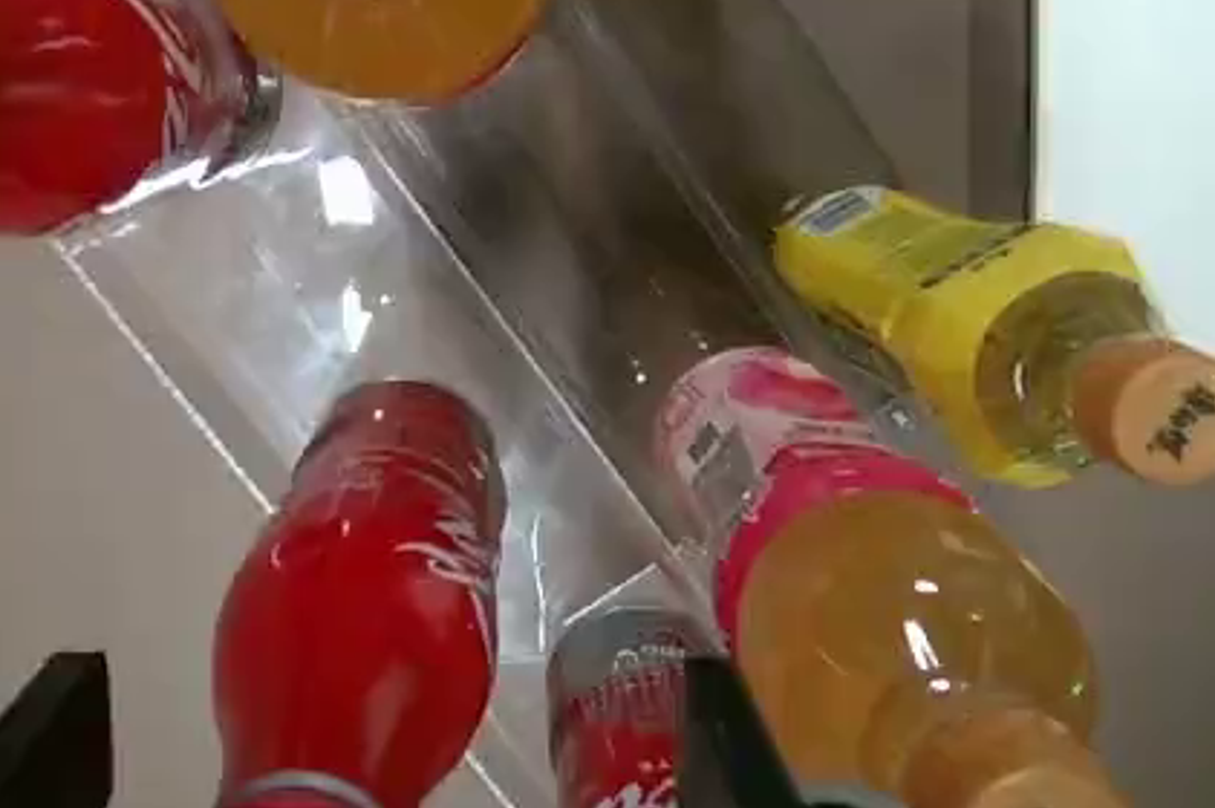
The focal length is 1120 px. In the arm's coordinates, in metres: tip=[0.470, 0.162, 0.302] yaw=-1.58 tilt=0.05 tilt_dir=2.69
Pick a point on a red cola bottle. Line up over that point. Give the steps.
Red cola bottle: pixel (359, 610)
Spot straight below the gripper: (418, 580)
Offset right in the image ≈ -0.009 m
Offset up in the image ≈ -0.001 m
Image right, in the arm's axes = (cos(yaw), sin(yaw)) = (cos(-1.58), sin(-1.58)) = (-0.009, -1.000)
Image up, in the arm's axes = (-sin(yaw), cos(yaw)) = (1.000, -0.009)
Move = offset right · image right + offset up · image up = -0.009 · (-0.009, -1.000) + (-0.001) · (1.000, -0.009) = (-0.001, 0.009) m
Target = tip + move = (0.470, 0.162) + (-0.001, 0.009) = (0.469, 0.171) m
Distance to move = √((-0.001)² + 0.009²) = 0.009 m
Lined up before the move (within 0.02 m)? 0.009 < 0.02, so yes
